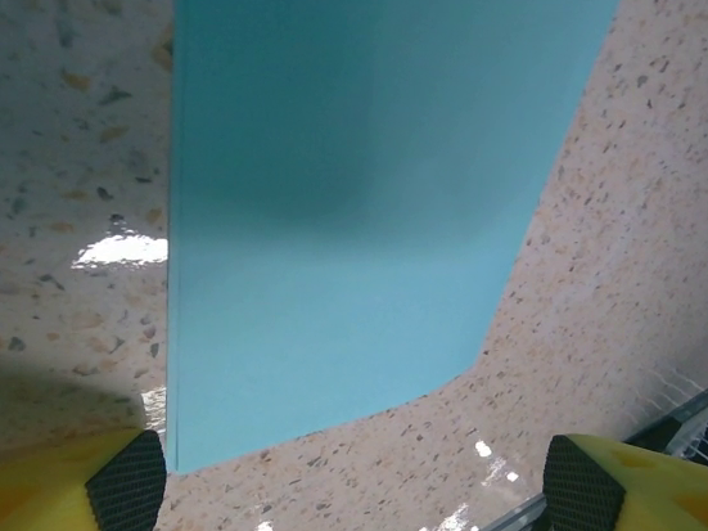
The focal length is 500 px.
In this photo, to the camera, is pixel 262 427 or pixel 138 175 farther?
pixel 262 427

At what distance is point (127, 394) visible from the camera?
0.088 meters

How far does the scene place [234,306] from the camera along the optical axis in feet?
0.301

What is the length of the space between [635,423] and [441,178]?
1.169 ft

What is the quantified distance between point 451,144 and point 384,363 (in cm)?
5.9

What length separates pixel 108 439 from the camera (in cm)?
8.3

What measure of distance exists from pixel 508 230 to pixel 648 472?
72 millimetres

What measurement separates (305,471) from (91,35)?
0.376 feet

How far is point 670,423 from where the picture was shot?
440 millimetres

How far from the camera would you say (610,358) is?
0.817 feet

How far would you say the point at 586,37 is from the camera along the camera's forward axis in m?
0.111

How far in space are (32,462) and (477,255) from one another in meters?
0.103

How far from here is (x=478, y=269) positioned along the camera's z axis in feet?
0.440

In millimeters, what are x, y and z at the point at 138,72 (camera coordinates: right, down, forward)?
(-28, -25, 63)

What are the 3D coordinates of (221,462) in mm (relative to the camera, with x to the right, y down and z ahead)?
(-30, 45, 113)

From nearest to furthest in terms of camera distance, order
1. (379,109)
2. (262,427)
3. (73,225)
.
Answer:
1. (73,225)
2. (379,109)
3. (262,427)

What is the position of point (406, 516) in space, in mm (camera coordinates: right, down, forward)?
(21, 99, 197)

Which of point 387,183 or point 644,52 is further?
point 644,52

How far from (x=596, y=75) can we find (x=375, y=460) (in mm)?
124

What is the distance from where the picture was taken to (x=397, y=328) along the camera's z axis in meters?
0.126

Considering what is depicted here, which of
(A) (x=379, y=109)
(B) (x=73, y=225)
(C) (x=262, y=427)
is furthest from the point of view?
(C) (x=262, y=427)

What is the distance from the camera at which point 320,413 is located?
0.126 metres
